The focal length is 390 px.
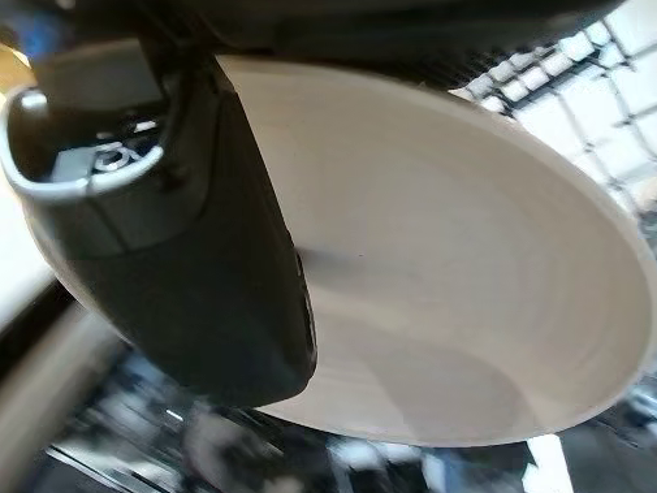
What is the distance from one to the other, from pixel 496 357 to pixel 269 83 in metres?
0.130

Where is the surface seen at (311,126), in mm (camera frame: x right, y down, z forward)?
(-4, -27, 88)

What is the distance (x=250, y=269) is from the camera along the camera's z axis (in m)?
0.063

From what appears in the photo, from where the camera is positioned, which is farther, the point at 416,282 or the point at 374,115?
the point at 416,282

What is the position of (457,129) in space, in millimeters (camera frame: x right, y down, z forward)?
(24, -22, 74)

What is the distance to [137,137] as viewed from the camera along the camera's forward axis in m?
0.047

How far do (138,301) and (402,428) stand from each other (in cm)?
15.5

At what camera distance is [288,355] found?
80 millimetres

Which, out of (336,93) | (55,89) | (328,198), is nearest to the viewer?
(55,89)

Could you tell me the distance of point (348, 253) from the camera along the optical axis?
0.132 m

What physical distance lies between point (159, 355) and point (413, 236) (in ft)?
0.254

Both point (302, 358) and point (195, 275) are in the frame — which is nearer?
point (195, 275)

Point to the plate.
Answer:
(470, 305)

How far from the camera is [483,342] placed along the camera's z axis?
15.0 centimetres

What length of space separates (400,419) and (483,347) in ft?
0.182

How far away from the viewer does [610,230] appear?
8.6cm

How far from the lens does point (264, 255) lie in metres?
0.064

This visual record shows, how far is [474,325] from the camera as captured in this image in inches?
5.77
